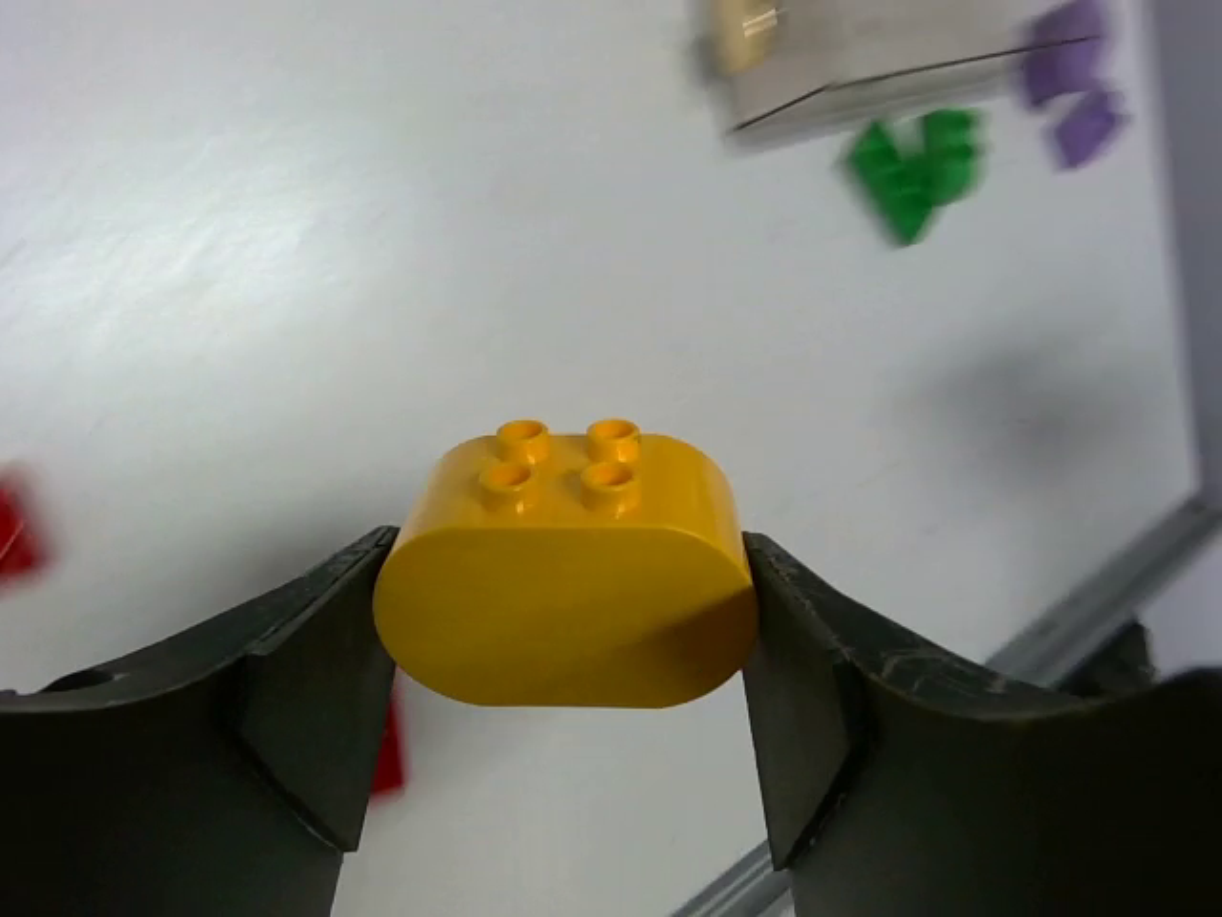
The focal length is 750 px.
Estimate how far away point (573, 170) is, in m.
0.310
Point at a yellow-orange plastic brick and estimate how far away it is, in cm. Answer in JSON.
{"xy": [556, 629], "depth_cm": 12.0}
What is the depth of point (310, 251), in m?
0.264
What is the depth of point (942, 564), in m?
0.447
